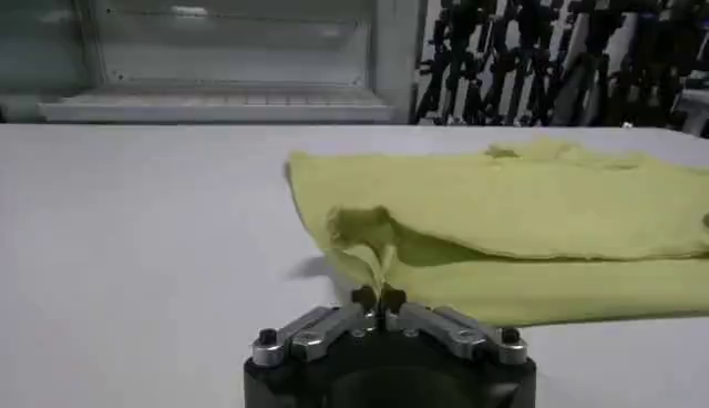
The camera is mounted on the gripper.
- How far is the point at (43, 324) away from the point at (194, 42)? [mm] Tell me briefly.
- Approximately 1250 millimetres.
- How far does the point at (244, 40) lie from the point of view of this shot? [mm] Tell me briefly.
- About 1230 millimetres.
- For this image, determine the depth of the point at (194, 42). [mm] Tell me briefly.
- The point at (194, 42) sits about 1198 millimetres away.
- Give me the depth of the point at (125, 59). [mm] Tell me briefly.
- The point at (125, 59) sits about 1122 millimetres away.
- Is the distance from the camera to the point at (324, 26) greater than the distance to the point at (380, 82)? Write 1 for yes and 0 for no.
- 1
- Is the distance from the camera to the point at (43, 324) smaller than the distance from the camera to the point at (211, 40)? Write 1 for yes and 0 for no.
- 1
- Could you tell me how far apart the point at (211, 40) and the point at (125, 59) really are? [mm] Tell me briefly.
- Around 265 millimetres, point to point.
